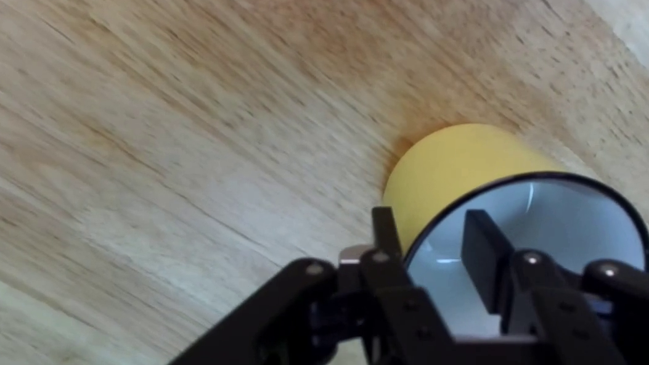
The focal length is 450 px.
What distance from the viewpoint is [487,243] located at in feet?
0.45

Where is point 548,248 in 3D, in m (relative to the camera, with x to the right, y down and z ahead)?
(0.110, 0.032, 0.217)

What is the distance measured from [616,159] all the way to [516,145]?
89 mm

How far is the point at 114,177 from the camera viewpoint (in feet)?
0.77

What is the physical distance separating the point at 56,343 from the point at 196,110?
6.81 inches

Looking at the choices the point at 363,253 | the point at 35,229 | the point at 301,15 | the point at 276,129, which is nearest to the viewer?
the point at 363,253

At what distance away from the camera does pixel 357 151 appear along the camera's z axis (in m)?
0.23

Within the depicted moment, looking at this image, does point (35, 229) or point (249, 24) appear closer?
point (249, 24)

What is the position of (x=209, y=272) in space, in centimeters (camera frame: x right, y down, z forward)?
(-6.5, 5.1, 25.9)

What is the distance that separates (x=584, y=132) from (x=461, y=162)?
3.98 inches

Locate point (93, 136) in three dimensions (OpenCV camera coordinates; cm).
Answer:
(-11.2, -2.2, 22.7)

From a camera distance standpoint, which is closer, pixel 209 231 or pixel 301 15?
pixel 301 15

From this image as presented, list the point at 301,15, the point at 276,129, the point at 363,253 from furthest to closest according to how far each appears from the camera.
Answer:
the point at 276,129 → the point at 301,15 → the point at 363,253

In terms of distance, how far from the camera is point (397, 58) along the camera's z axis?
213 mm

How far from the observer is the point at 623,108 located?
0.22m

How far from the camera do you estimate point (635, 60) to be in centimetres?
21.3

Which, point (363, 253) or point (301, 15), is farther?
point (301, 15)

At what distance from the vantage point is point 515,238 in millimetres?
234

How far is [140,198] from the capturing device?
240mm

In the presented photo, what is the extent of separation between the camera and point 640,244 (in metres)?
0.15

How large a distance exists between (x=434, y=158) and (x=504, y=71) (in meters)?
0.06

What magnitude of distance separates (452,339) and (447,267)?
163 mm

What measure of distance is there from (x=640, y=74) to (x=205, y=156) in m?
0.22
